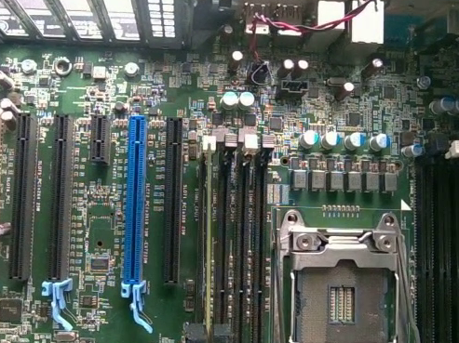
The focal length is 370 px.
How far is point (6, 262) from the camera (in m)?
0.203
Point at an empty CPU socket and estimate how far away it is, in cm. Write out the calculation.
Location: (344, 294)
Opposite edges: (285, 292), (398, 289)
Span in the image = √((398 - 285)² + (292 - 289)²) = 113 px
Actual span ≈ 6.5 cm
Depth = focal length · actual span / span in the image = 370 · 6.5 / 113 = 21.3 cm
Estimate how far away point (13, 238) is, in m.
0.198
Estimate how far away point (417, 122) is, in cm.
21.6
